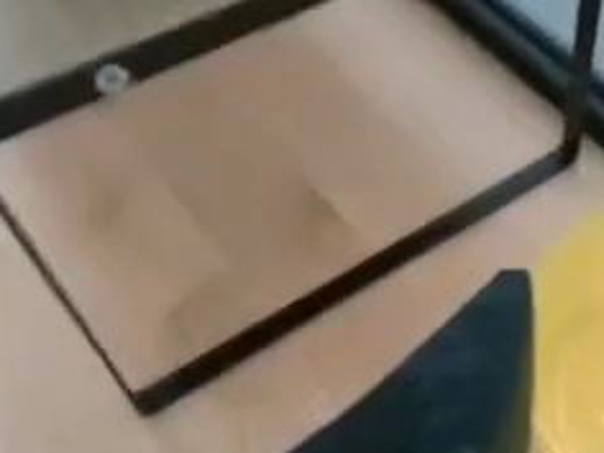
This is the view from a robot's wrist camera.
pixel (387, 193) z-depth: 35.8 cm
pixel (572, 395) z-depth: 28.4 cm
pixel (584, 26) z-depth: 30.7 cm
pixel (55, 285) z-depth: 35.1 cm
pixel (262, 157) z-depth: 37.9 cm
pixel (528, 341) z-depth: 8.4 cm
